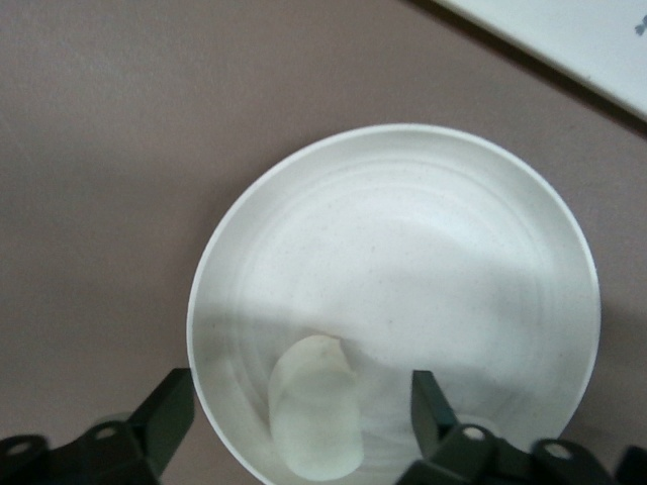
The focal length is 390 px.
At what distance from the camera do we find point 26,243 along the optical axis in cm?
19.4

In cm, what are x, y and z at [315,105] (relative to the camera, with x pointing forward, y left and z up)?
(19.1, 0.5, 6.9)

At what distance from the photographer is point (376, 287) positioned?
0.202 m

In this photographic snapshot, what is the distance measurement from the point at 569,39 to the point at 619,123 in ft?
0.168

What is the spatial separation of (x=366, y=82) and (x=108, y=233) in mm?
149

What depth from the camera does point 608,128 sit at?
0.652 feet

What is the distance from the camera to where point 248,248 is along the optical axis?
189 millimetres

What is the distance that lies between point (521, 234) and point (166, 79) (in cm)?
18.7

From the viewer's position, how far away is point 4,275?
0.644 feet

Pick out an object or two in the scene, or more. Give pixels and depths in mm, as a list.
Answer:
- bun (314, 419): 177 mm

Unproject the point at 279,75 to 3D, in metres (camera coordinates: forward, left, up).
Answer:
(0.188, 0.023, 0.083)

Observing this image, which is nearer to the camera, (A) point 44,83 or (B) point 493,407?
(A) point 44,83

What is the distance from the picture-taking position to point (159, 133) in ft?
0.622

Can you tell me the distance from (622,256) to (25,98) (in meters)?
0.312

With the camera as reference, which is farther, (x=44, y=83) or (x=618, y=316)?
(x=618, y=316)

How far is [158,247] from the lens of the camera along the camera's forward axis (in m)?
0.199

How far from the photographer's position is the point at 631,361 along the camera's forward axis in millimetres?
220
